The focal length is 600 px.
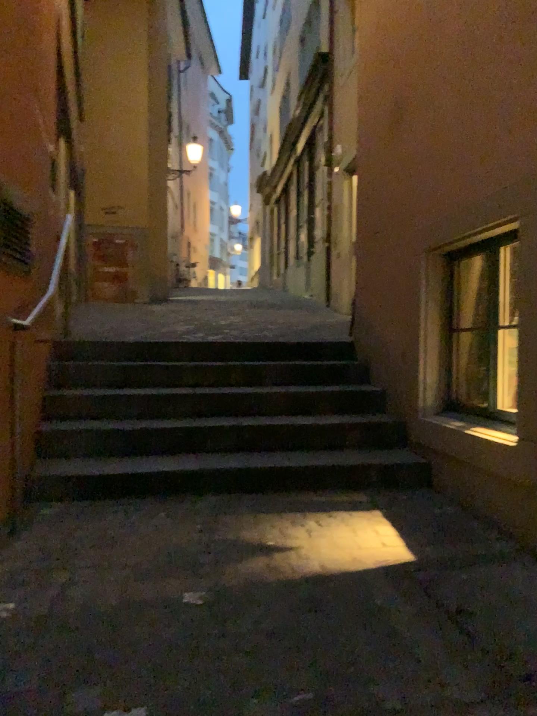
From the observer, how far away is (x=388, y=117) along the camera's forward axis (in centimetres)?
374

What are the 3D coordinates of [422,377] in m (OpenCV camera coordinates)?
(0.89, 0.16, 3.41)

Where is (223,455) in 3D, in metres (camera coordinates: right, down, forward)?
(-0.24, 0.58, 3.26)

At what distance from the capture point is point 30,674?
1500 mm

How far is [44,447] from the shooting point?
10.6ft

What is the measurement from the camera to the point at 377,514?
9.07ft

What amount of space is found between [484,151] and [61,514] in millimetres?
2484

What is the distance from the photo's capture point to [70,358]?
4.11 metres

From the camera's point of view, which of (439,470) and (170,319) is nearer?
(439,470)

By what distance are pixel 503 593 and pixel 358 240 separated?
2.82 meters

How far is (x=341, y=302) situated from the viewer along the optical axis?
16.2 ft

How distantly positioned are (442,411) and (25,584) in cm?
219

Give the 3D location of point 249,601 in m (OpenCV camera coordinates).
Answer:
(-0.06, 0.81, 1.92)

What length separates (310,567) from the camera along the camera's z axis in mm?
2191

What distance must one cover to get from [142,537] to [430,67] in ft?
8.98

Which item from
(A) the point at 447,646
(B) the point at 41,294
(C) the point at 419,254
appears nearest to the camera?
(A) the point at 447,646

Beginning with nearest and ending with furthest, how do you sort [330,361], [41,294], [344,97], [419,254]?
1. [41,294]
2. [419,254]
3. [330,361]
4. [344,97]

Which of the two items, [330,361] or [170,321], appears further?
[170,321]

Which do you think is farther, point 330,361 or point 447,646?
point 330,361

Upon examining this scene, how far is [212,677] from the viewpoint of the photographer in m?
1.51

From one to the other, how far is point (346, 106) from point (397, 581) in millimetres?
3708

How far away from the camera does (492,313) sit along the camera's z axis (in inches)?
111

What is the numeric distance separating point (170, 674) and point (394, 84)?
11.2 feet
